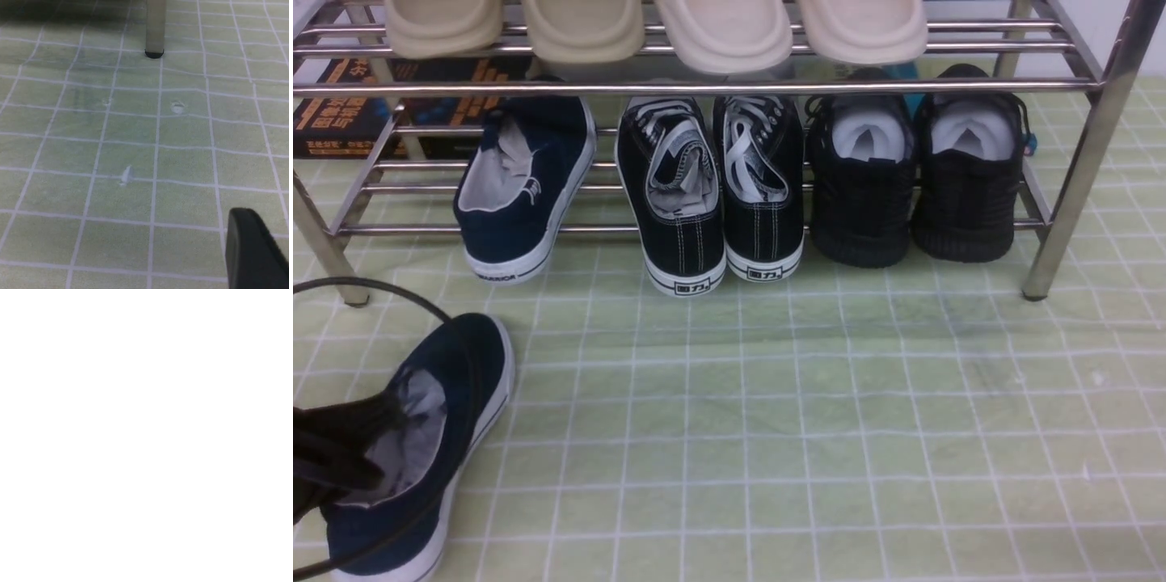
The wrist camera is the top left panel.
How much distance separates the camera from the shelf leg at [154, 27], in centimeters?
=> About 47.1 cm.
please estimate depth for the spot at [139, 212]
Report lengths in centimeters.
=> About 30.0 cm from the camera.
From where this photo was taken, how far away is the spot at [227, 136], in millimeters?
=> I'd estimate 374 mm.
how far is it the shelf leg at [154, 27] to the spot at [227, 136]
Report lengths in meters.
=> It comes to 0.186 m.
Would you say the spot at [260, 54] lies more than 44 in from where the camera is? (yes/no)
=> no
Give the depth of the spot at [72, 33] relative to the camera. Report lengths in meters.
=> Roughly 0.538 m.
